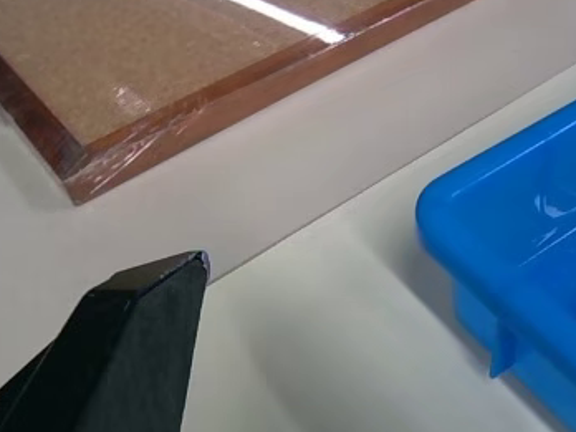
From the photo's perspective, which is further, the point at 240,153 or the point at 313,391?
the point at 240,153

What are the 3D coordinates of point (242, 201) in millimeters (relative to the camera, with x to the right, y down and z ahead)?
(-19, -6, 280)

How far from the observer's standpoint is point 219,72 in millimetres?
328

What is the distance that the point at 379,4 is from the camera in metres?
0.355

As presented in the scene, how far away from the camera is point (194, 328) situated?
0.319 feet

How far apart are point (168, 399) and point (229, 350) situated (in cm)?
15.0

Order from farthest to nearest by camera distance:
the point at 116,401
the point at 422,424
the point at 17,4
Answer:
the point at 17,4
the point at 422,424
the point at 116,401

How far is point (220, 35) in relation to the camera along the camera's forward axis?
350mm

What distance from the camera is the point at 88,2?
0.395 meters

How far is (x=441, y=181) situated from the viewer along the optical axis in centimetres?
20.7

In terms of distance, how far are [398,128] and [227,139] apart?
79mm

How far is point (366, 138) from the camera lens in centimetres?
29.8

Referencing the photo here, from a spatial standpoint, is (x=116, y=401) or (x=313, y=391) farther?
(x=313, y=391)

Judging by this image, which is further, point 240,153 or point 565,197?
point 240,153

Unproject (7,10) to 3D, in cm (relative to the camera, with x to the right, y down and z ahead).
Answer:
(-16.0, -11.8, 39.9)

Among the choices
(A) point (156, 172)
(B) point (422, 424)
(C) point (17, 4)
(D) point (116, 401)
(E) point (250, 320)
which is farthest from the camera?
(C) point (17, 4)

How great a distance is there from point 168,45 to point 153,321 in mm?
289

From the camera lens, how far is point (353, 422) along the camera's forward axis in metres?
0.208

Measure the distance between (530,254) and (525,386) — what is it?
55mm

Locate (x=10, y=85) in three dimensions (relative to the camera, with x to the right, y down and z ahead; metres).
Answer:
(-0.137, -0.065, 0.344)

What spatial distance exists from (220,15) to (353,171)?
0.450 feet

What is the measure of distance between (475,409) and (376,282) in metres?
0.062

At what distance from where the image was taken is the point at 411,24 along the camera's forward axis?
0.351 metres
